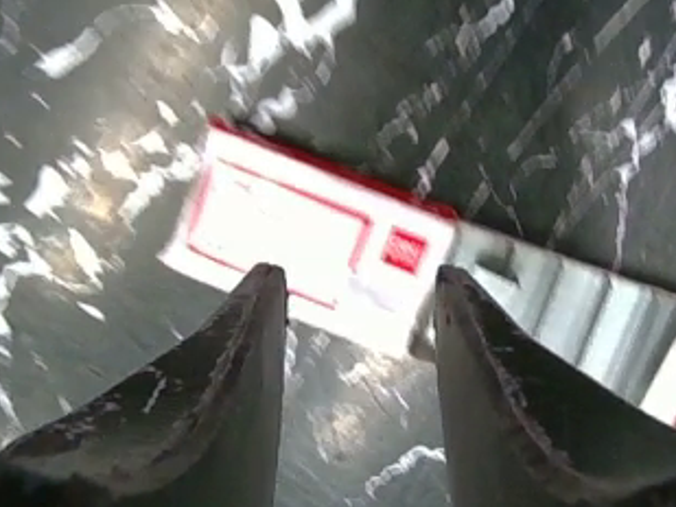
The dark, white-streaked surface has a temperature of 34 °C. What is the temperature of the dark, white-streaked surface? 34 °C
Straight-line distance, the small red-and-white box at pixel (324, 239) to the point at (480, 293) (centimeters)? Digits only. 9.4
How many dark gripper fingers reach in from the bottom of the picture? There are two gripper fingers.
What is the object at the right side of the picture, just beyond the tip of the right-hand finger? A grey, ribbed object
The point at (480, 293) or the small red-and-white box at pixel (324, 239), farther from camera? small red-and-white box at pixel (324, 239)
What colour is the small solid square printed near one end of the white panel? The small square is red.
